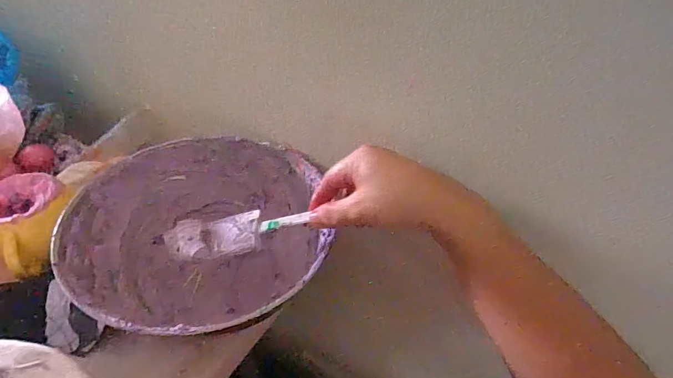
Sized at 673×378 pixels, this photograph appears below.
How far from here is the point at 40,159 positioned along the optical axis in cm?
52.0

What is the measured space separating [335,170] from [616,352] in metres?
0.246

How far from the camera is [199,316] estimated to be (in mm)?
380

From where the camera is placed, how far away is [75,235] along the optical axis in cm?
36.4

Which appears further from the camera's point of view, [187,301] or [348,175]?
[187,301]

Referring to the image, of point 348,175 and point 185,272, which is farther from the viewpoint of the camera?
point 185,272

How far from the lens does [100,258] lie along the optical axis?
14.90 inches

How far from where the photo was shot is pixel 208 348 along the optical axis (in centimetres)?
36.9

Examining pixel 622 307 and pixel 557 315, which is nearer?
pixel 622 307

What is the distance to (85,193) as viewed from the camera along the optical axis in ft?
1.262

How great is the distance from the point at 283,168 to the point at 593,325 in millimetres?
325

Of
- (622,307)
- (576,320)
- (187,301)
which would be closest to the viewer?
(622,307)

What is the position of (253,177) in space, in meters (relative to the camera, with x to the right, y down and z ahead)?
(-0.100, -0.014, 0.474)

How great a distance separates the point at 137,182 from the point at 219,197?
9.0 cm

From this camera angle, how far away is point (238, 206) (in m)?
0.478

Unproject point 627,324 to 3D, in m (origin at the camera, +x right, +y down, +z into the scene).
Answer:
(0.204, 0.095, 0.278)

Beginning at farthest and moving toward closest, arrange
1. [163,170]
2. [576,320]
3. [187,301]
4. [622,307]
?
1. [163,170]
2. [187,301]
3. [576,320]
4. [622,307]

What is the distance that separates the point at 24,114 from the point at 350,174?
0.526 metres

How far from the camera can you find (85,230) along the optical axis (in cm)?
37.4

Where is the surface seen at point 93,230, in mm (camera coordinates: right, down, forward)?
(-234, 40, 383)

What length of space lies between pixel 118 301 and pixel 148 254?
7.1cm

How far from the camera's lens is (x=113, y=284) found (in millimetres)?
371

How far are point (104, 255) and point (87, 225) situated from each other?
0.032 m
